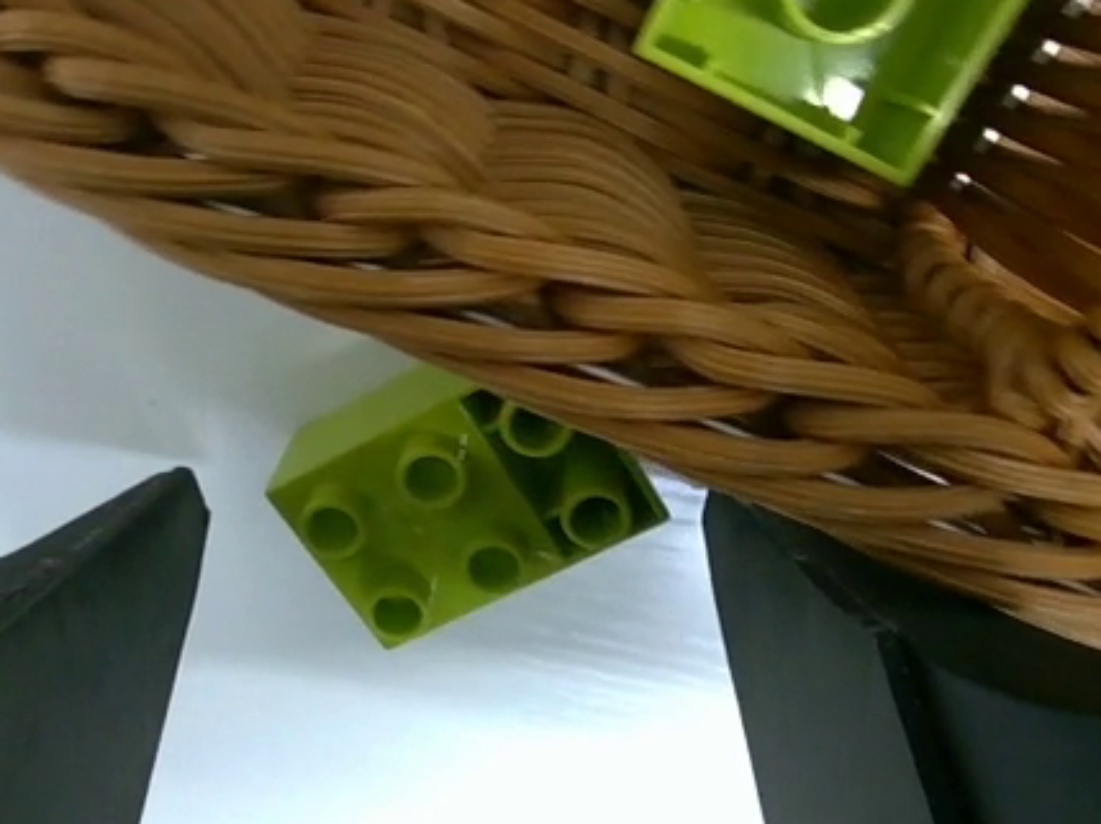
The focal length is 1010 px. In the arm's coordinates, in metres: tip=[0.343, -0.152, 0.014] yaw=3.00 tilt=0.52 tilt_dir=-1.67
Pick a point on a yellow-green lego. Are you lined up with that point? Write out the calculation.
Yellow-green lego: at (429, 494)
Going straight down, the gripper lands at: (449, 499)
Gap right in the picture ≈ -0.002 m
Gap up in the picture ≈ 0.006 m
Picture right, in the arm's axes = (cos(yaw), sin(yaw)) = (cos(3.00), sin(3.00)) = (-0.990, 0.141)
Picture up, in the arm's axes = (-sin(yaw), cos(yaw)) = (-0.141, -0.990)
Move = gap right × picture right + gap up × picture up = -0.002 × (-0.990, 0.141) + 0.006 × (-0.141, -0.990) = (0.001, -0.006) m
Goal = tip + move = (0.343, -0.152) + (0.001, -0.006) = (0.344, -0.158) m
Distance to move = √(0.001² + (-0.006)²) = 0.006 m
Lined up (within 0.02 m)? 0.006 < 0.02, so yes
